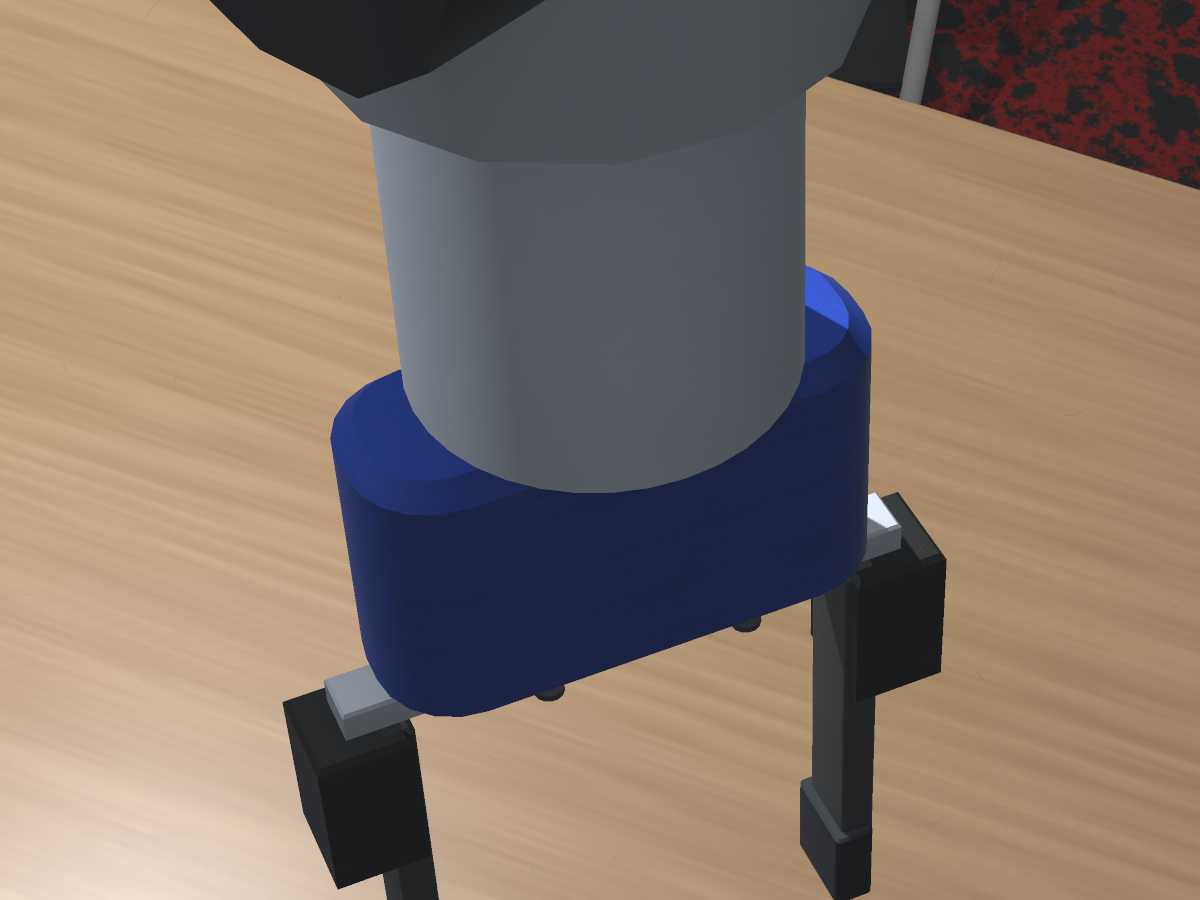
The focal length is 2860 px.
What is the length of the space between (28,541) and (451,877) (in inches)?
6.75

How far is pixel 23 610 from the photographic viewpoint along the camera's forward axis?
2.831 feet

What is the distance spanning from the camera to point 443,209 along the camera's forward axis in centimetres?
37.5

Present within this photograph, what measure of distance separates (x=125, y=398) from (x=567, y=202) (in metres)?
0.558

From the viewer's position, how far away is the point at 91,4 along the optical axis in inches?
38.93

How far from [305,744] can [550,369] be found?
0.095 metres

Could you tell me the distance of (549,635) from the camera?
1.427 feet

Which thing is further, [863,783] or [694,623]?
[863,783]

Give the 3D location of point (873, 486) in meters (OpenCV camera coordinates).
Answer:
(0.085, 0.011, 0.894)

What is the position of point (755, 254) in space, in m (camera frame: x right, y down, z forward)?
(0.021, -0.026, 0.385)

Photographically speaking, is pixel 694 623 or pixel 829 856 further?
pixel 829 856

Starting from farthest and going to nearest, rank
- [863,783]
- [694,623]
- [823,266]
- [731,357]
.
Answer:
[823,266]
[863,783]
[694,623]
[731,357]

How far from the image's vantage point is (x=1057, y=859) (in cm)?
82.9

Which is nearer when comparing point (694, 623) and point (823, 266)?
point (694, 623)

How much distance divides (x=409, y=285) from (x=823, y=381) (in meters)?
0.068

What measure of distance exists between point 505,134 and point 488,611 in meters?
0.100

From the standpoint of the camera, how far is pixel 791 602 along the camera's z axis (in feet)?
1.486

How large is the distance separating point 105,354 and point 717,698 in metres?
0.227

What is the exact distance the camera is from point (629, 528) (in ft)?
1.399

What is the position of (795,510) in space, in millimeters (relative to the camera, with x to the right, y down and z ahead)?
(30, 9, 439)

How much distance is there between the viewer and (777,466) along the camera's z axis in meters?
0.431

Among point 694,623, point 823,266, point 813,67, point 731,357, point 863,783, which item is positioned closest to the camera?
point 813,67

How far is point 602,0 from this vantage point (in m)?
0.333
